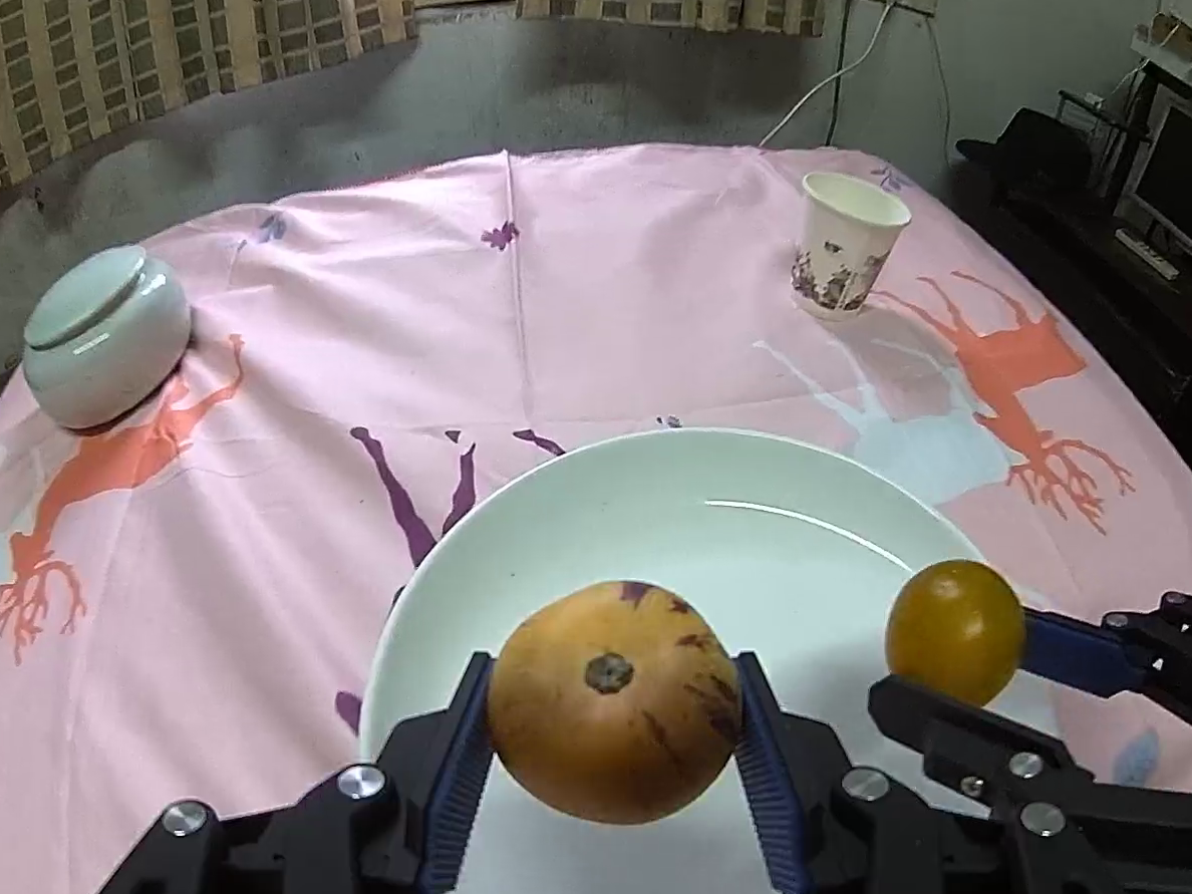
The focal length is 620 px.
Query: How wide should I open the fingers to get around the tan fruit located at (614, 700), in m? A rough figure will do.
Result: I'd put it at 0.05m.
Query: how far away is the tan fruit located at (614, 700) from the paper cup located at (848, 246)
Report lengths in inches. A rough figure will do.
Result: The distance is about 13in.
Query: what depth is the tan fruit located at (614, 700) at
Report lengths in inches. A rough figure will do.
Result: It's roughly 4in from the lens.
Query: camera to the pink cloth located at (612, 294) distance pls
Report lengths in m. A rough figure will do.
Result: Maybe 0.39m.
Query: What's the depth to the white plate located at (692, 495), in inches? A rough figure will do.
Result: Close to 10in.
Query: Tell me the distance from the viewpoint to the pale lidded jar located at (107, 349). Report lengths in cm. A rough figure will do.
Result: Looks like 29cm.
